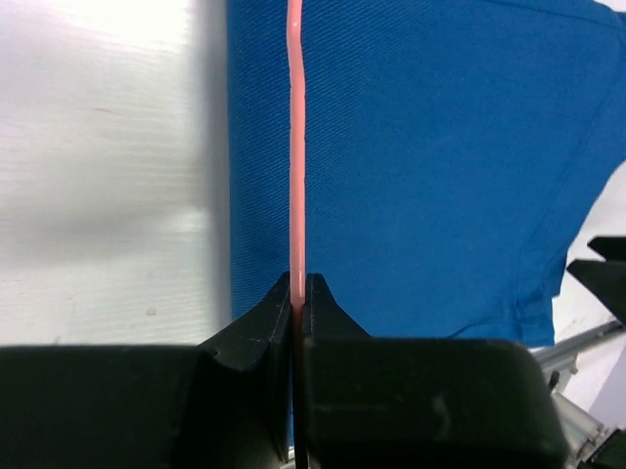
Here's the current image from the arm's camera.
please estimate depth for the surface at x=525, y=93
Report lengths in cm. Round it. 23
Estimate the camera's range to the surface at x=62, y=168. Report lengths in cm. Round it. 14
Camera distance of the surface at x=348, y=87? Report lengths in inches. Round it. 7
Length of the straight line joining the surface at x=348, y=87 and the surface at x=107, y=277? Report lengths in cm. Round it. 14
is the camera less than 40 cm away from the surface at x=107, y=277 Yes
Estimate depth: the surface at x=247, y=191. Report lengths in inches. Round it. 7
